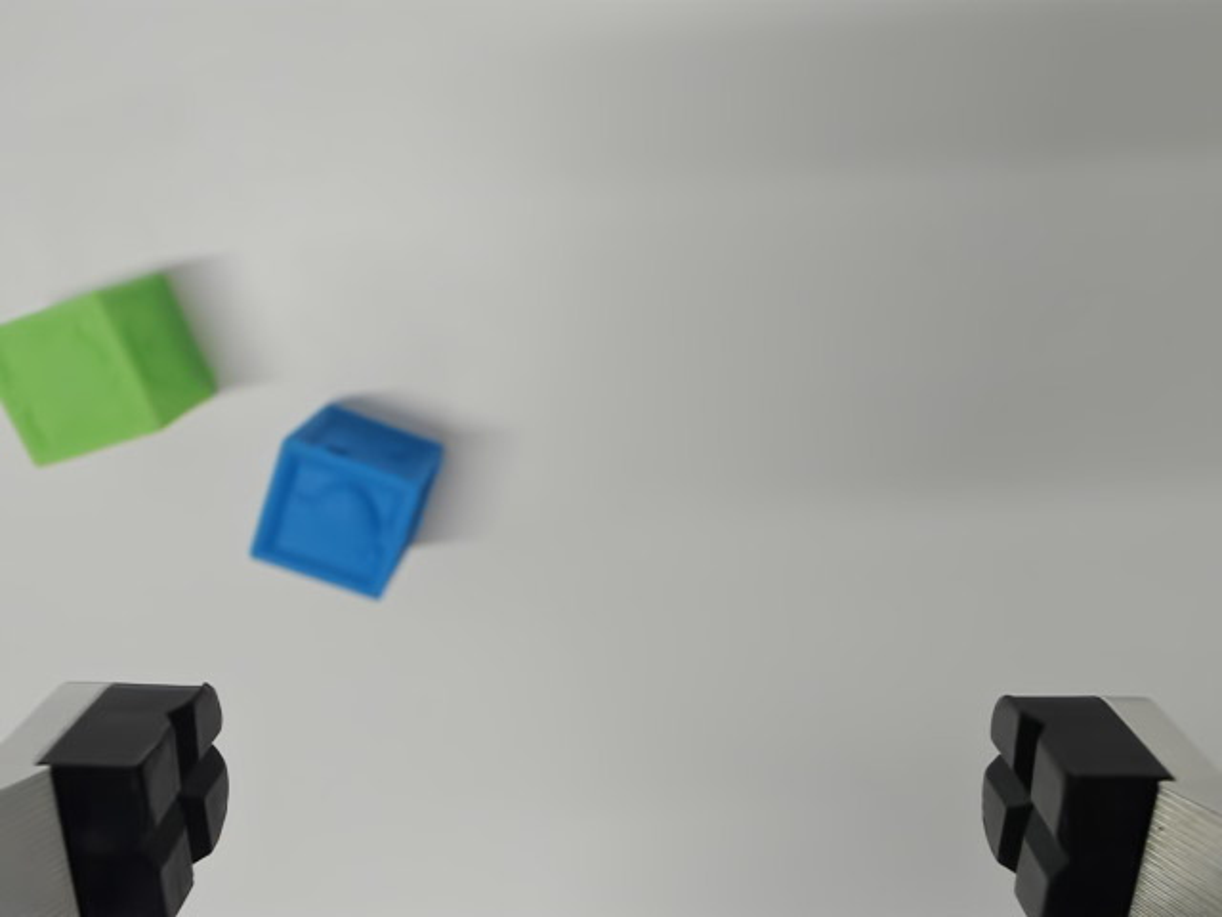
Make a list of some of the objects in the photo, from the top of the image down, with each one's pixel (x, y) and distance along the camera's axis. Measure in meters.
1. green cube: [79, 375]; 0.365 m
2. blue cube: [348, 495]; 0.380 m

